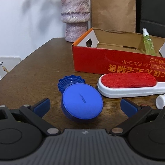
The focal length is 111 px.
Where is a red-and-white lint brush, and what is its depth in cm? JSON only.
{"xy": [133, 86], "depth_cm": 19.1}
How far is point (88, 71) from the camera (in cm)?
27.7
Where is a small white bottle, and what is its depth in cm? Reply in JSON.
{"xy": [163, 102], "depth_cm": 15.4}
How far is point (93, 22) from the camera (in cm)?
49.0
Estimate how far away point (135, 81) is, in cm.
20.1
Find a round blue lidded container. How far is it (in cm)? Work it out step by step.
Pixel: (82, 101)
Edges: (66, 88), (98, 115)
Apparent size = √((98 - 66)² + (115 - 88)²) = 42 px
Real size ≈ 6.5 cm
Distance from the camera = focal length × real size / apparent size = 111 × 6.5 / 42 = 17.2 cm
